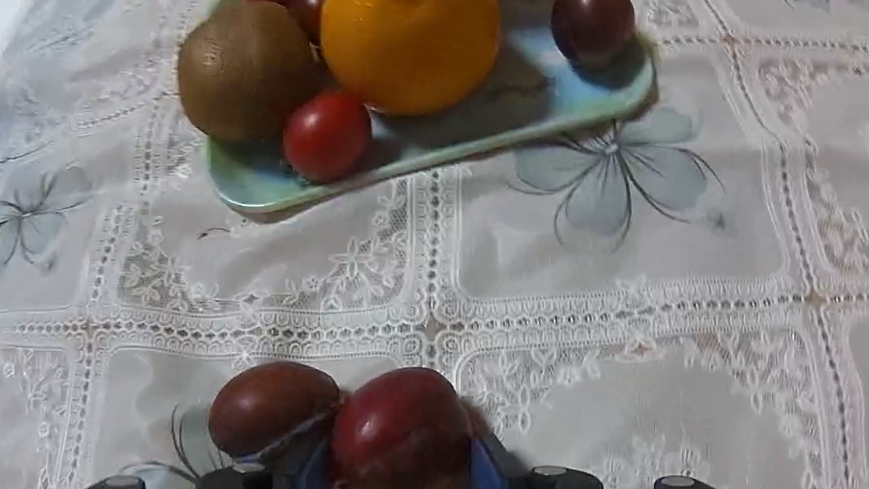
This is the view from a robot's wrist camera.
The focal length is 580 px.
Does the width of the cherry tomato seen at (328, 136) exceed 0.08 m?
No
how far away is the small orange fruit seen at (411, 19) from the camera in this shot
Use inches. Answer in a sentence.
The camera sees the small orange fruit seen at (411, 19) at a depth of 7.0 in.
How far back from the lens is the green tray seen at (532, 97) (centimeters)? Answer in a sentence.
Measured from the camera, the green tray seen at (532, 97) is 22.3 cm away.
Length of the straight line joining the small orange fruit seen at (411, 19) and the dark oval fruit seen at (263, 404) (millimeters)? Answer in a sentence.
From the small orange fruit seen at (411, 19) to the dark oval fruit seen at (263, 404) it is 131 mm.
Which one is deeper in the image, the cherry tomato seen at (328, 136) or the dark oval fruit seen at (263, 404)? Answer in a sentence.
Ranking the dark oval fruit seen at (263, 404) and the cherry tomato seen at (328, 136) by depth, the farther comes out as the cherry tomato.
